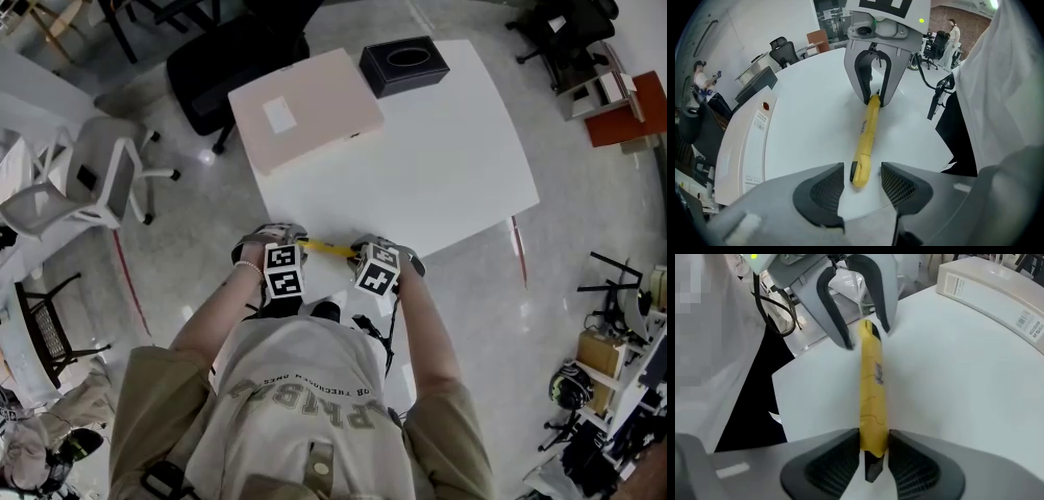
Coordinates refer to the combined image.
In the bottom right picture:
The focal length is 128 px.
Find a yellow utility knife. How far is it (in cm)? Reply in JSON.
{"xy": [872, 387], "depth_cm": 12.7}
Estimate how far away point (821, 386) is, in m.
0.144
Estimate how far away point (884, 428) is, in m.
0.115
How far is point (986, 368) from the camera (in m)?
0.129
